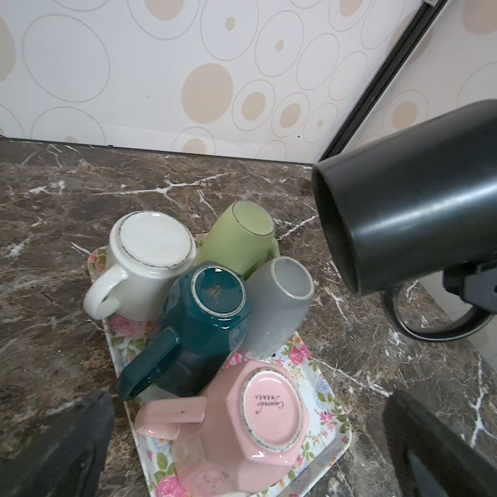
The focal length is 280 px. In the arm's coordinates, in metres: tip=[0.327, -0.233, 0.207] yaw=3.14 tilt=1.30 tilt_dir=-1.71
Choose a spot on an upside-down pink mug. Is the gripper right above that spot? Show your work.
Upside-down pink mug: pixel (253, 421)
Spot straight below the gripper: (139, 495)
Gap right in the picture ≈ 0.045 m
Gap up in the picture ≈ 0.023 m
Picture right, in the arm's axes = (cos(yaw), sin(yaw)) = (cos(3.14), sin(3.14)) = (-1.000, 0.002)
Picture up, in the arm's axes = (-sin(yaw), cos(yaw)) = (-0.002, -1.000)
Move = gap right × picture right + gap up × picture up = 0.045 × (-1.000, 0.002) + 0.023 × (-0.002, -1.000) = (-0.045, -0.023) m
Target = tip + move = (0.327, -0.233) + (-0.045, -0.023) = (0.282, -0.256) m
Length of the move = √((-0.045)² + (-0.023)²) = 0.051 m
Lined up (within 0.02 m)? 0.051 ≥ 0.02, so no
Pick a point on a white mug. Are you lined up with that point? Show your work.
White mug: pixel (145, 258)
Spot straight below the gripper: (139, 495)
Gap right in the picture ≈ -0.047 m, after correcting for the viewing angle (in raw pixels, the point is right of the landing spot)
Gap up in the picture ≈ 0.146 m
Picture right, in the arm's axes = (cos(yaw), sin(yaw)) = (cos(3.14), sin(3.14)) = (-1.000, 0.002)
Picture up, in the arm's axes = (-sin(yaw), cos(yaw)) = (-0.002, -1.000)
Move = gap right × picture right + gap up × picture up = -0.047 × (-1.000, 0.002) + 0.146 × (-0.002, -1.000) = (0.047, -0.146) m
Target = tip + move = (0.327, -0.233) + (0.047, -0.146) = (0.374, -0.379) m
Length of the move = √(0.047² + (-0.146)²) = 0.153 m
Lined up (within 0.02 m)? 0.153 ≥ 0.02, so no
